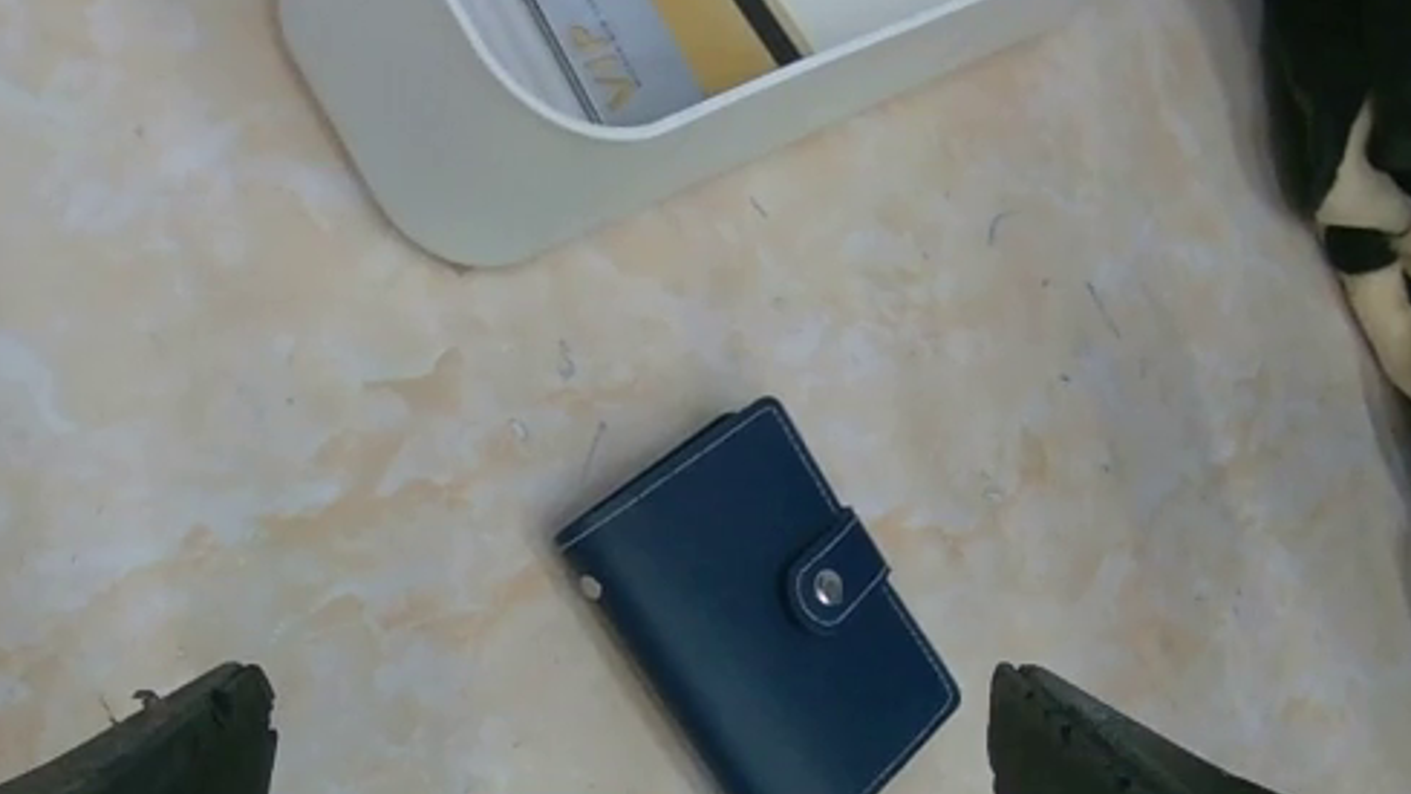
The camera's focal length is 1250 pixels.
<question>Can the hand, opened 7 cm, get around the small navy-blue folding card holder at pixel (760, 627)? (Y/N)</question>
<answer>N</answer>
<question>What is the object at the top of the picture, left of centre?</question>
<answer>It is a whitish tray with rounded corners, with some flat items inside it.</answer>
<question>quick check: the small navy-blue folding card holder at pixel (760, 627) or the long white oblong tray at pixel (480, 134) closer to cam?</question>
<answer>The long white oblong tray is nearer the lens.</answer>
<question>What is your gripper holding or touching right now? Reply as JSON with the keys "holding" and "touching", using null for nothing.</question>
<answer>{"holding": null, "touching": null}</answer>
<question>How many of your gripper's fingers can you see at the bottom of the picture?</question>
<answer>Two fingers.</answer>
